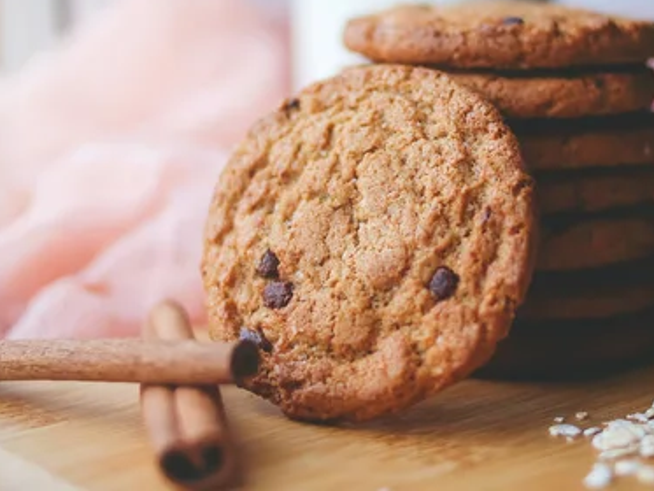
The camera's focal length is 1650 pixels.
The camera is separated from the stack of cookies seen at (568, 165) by 0.381m.
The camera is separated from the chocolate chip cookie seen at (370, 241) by 0.363m.
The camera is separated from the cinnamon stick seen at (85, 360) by 0.352m.
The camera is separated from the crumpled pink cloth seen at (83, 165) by 0.475m.
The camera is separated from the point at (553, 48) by 0.379m.
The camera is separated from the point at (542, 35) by 0.380m.
